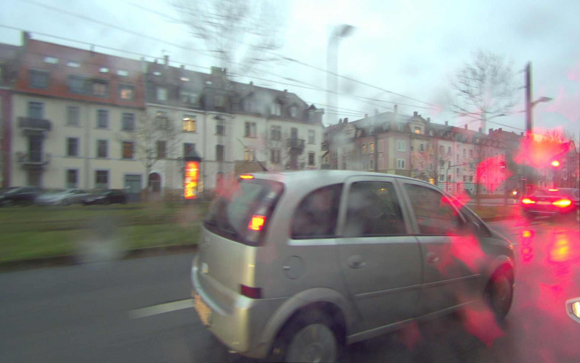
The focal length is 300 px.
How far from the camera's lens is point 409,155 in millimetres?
61044

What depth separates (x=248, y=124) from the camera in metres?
42.8

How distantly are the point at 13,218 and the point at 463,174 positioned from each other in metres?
79.7

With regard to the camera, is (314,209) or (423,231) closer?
(314,209)

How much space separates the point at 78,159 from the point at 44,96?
6.80 meters

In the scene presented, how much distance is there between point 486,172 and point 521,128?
6975 cm

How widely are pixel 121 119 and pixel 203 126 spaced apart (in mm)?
9404

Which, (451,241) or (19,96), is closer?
(451,241)

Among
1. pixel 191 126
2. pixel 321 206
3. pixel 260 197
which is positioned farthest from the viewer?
pixel 191 126

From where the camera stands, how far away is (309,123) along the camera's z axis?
48568 mm

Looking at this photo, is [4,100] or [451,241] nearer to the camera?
[451,241]

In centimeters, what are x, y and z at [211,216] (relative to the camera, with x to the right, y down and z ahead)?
(-51, 20, 189)

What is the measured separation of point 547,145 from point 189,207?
207ft

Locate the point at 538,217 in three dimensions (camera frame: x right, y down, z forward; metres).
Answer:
(10.83, 1.42, 13.07)

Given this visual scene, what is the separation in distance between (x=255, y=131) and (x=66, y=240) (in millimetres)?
37775

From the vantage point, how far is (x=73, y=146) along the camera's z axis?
32579 millimetres

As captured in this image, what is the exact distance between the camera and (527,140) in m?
17.4

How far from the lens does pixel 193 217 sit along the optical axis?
182cm

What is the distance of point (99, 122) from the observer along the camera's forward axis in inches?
1501

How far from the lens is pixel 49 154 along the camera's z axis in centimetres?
3130

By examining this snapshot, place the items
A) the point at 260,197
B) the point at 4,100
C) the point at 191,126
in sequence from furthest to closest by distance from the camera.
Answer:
the point at 191,126 → the point at 4,100 → the point at 260,197

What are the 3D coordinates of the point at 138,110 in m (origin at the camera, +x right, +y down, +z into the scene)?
(-18.42, -8.41, 35.65)

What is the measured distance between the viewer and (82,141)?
3277cm
